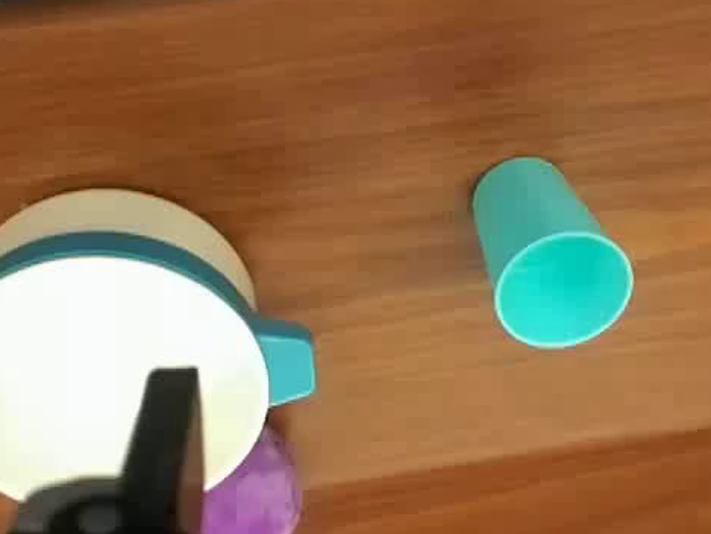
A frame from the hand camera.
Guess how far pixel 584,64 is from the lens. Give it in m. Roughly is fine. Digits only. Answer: 0.43
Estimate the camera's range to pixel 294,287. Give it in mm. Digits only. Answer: 467
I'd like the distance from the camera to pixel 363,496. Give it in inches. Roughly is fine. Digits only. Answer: 21
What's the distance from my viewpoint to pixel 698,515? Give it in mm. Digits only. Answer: 571
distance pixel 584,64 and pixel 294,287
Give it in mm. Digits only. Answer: 147
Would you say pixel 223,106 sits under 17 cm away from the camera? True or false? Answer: false
